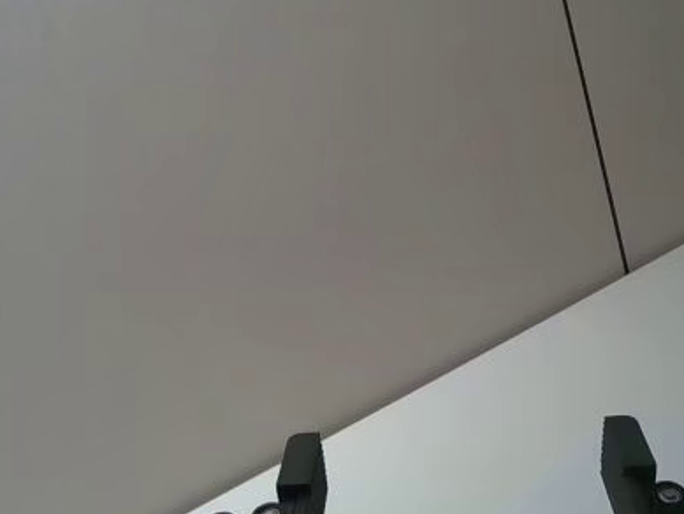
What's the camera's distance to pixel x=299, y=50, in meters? 0.493 m from the camera.
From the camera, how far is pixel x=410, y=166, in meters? It's about 0.540 m away.
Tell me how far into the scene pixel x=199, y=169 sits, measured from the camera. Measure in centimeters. 48.6 cm or so.
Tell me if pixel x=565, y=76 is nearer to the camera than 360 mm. No.
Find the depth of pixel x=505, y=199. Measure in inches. Estimated at 22.7 in.
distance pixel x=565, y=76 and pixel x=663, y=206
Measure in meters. Estimated: 0.175 m.
